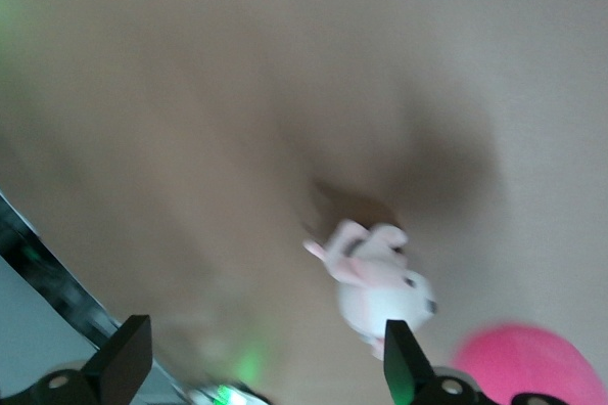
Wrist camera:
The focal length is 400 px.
(1) Determine if the end effector, advanced 4 centimetres along its pointing direction, would still be short of the toy located at (530,363). Write 1 for yes and 0 for no.
Solution: 1
(2) wrist cam says up or down from the tool axis for the toy located at (530,363)?
Solution: down
(3) need to line the fingers up with the toy located at (530,363), which way, left or right?
Solution: right
